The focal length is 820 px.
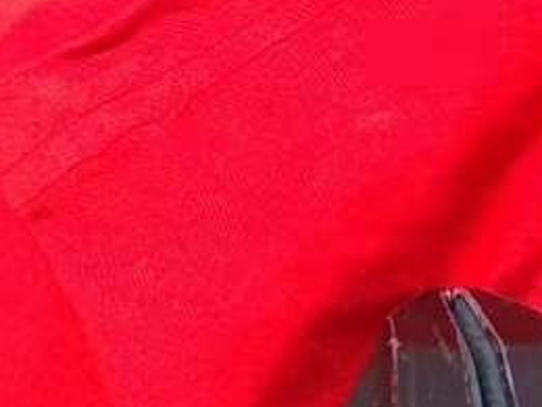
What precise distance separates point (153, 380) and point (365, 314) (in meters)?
0.024

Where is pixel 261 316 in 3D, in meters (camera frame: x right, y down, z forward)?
(-0.001, 0.012, 0.090)

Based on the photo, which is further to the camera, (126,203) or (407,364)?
(126,203)

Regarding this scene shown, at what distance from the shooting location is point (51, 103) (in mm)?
108

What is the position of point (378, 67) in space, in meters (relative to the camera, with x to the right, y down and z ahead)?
(0.013, -0.016, 0.100)

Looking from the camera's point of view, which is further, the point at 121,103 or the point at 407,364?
the point at 121,103

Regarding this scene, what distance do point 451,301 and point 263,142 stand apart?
32 millimetres

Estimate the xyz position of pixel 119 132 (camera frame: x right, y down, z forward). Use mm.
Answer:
(-18, -9, 103)

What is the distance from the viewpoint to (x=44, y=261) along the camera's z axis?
0.345 feet

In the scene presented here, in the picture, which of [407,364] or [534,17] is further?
[534,17]

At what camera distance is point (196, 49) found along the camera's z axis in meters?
0.107

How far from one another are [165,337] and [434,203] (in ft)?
0.111

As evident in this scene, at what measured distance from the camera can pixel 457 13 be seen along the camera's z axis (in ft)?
0.329

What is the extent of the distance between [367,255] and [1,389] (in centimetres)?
4.7

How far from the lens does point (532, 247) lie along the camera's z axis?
94 millimetres

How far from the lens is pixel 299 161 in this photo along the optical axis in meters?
0.097

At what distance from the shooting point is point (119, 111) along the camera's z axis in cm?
10.5

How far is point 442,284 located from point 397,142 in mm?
17

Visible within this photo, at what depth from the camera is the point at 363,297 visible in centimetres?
9.1

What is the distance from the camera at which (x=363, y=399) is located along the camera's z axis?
0.233ft
